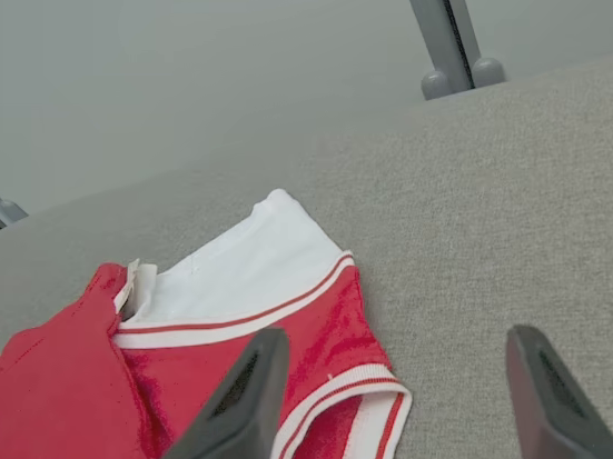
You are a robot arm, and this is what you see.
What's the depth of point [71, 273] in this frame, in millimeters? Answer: Roughly 456 millimeters.
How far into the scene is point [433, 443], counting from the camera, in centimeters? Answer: Looks like 19.1 centimeters.
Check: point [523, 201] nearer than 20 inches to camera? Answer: yes
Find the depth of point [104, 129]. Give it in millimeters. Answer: I'd estimate 965 millimeters.
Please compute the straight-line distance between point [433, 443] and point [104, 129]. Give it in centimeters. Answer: Around 89.5 centimeters, point to point.
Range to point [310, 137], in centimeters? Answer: Roughly 45.3 centimeters from the viewpoint.
